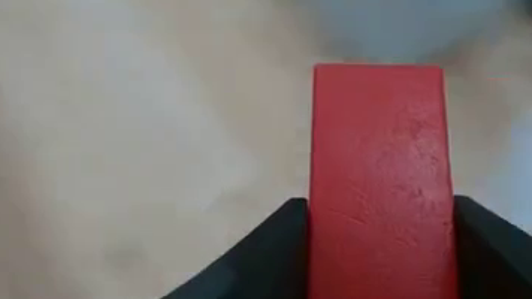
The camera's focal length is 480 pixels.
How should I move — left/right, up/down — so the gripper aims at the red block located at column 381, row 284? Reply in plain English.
Before approaching the red block located at column 381, row 284, the arm must first move 0.0 cm to the right and 0.3 cm down.
